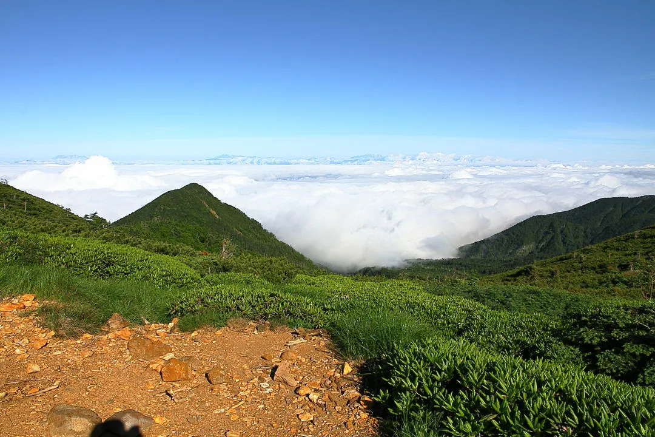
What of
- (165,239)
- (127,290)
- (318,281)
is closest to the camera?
(127,290)

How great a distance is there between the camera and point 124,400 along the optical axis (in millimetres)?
3750

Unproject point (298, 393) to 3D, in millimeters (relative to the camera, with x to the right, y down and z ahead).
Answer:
(-309, 1839, 3996)

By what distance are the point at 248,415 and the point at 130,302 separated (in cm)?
379

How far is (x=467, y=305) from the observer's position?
8.73 meters

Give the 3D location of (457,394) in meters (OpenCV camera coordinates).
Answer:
(1.11, 1.50, 3.23)

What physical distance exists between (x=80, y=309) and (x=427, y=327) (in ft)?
16.5

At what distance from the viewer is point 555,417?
2.65 m

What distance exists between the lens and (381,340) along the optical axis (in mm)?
4699

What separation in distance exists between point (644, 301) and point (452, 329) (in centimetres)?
386

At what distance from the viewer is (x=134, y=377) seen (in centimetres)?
424

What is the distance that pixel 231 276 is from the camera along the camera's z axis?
9.33 meters

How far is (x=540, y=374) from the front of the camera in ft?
10.7

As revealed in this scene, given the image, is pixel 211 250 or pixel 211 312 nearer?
pixel 211 312

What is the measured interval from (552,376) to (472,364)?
26.3 inches

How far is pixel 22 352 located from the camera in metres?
4.54

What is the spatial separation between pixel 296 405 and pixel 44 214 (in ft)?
138

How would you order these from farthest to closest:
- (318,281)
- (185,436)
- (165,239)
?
(165,239), (318,281), (185,436)

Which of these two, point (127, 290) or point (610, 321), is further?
point (127, 290)

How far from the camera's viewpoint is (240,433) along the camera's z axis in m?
3.32

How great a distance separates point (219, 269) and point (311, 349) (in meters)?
11.1

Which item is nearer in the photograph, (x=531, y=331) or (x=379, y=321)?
(x=379, y=321)

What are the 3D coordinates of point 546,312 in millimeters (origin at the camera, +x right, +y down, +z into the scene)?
(6061, 2607, 10508)
